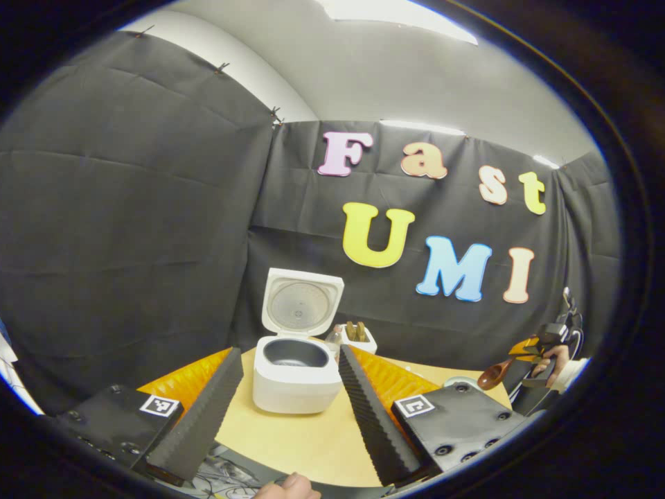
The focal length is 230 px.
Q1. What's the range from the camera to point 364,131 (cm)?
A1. approximately 120.4 cm

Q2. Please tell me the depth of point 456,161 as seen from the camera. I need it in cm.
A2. approximately 104.1 cm

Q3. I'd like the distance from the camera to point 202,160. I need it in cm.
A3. approximately 83.5 cm

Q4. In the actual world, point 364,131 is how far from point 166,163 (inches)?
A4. approximately 44.6 in

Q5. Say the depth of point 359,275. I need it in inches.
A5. approximately 44.5 in

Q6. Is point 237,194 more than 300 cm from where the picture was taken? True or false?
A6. false

